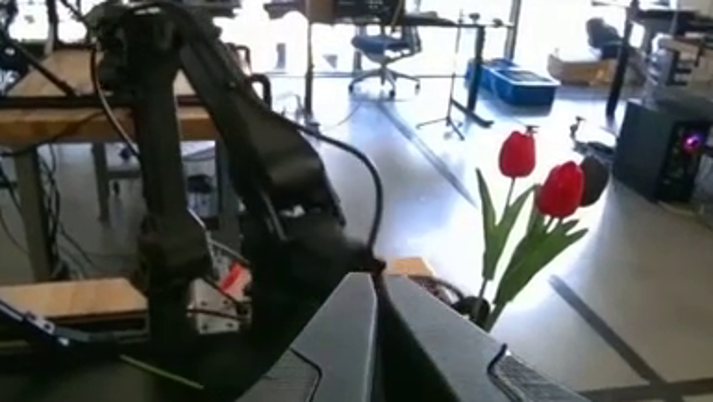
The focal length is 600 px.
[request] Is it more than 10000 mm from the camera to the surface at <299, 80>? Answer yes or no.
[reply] No.
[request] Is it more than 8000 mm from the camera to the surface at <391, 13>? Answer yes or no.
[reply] No.
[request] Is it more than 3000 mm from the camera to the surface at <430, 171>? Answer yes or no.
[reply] Yes.
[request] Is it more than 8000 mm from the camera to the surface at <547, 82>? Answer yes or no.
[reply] No.
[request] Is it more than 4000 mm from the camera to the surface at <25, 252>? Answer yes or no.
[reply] No.
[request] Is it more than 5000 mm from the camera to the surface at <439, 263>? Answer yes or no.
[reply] No.
